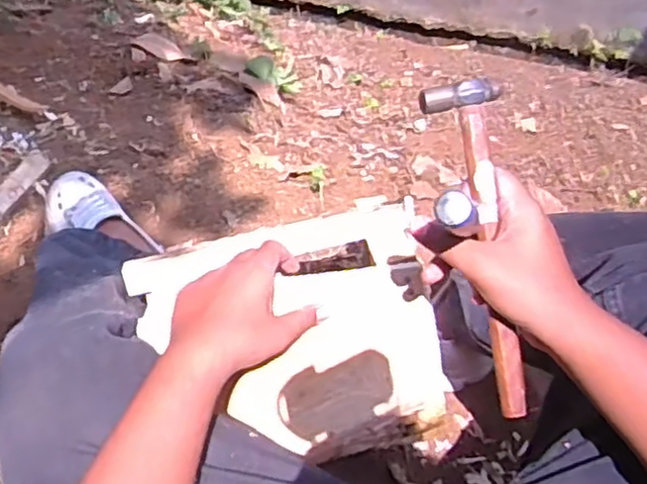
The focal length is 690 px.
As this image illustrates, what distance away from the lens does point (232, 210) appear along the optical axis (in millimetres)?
1101

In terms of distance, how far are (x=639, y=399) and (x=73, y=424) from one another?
1.273ft

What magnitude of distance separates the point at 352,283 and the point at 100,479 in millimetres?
276

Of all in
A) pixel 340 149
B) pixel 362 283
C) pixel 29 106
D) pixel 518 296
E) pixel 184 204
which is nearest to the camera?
pixel 518 296

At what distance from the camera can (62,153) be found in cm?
115.5

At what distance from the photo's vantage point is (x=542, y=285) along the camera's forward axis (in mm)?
468

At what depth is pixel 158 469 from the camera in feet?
1.521

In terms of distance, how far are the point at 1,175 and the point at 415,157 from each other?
82.4cm

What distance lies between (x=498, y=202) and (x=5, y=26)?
128.3 centimetres

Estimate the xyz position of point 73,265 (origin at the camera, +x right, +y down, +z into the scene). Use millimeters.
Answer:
(-265, 25, 733)

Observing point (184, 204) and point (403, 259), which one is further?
point (184, 204)

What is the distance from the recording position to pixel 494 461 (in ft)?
2.795

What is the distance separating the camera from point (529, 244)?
19.26 inches

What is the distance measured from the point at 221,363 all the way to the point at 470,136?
10.04 inches

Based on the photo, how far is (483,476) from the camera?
84.0cm

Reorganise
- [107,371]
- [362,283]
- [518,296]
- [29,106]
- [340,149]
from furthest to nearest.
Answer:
[340,149] > [29,106] > [362,283] > [107,371] > [518,296]

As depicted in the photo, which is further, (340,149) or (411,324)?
(340,149)

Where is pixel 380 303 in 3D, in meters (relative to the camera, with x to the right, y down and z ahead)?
(0.053, 0.056, 0.639)

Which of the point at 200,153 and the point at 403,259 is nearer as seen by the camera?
the point at 403,259

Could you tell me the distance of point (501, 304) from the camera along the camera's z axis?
19.17 inches

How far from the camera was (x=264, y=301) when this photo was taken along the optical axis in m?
0.583

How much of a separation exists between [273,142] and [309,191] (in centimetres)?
15.5

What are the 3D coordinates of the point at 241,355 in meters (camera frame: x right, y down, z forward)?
(-0.065, 0.089, 0.548)
